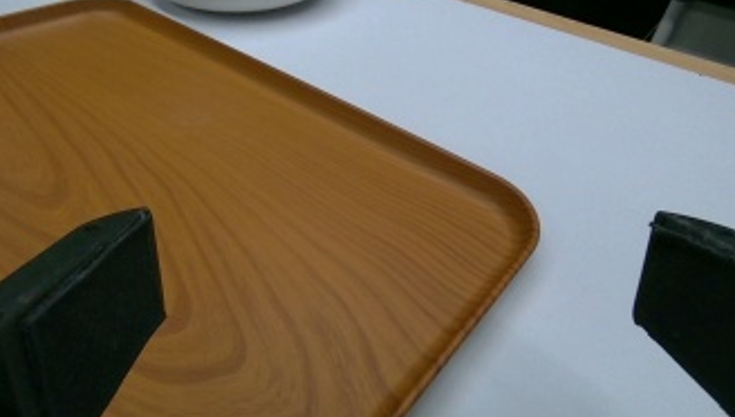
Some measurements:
**Question:** How far off is pixel 323,317 from whoever took this picture, in inches?
**Answer:** 8 in

**Question:** Report the depth value at pixel 402,66. (Unit: inches)
**Answer:** 15 in

**Question:** Tell me how far it is between pixel 402,66 and pixel 323,317. (Unit: inches)
**Answer:** 9 in

**Question:** How far away does pixel 523,28 sit from the point where this was shot, in inches?
**Answer:** 17 in

**Question:** What's the depth to pixel 305,97, in inches?
**Answer:** 13 in

**Question:** Work out whether pixel 243,66 or pixel 473,225 is the more distant one.
**Answer:** Pixel 243,66

**Question:** Along the viewing direction, how far away is pixel 317,314, in inches?
**Answer:** 8 in

**Question:** How far is pixel 473,225 located from pixel 243,66, in inches?
**Answer:** 8 in

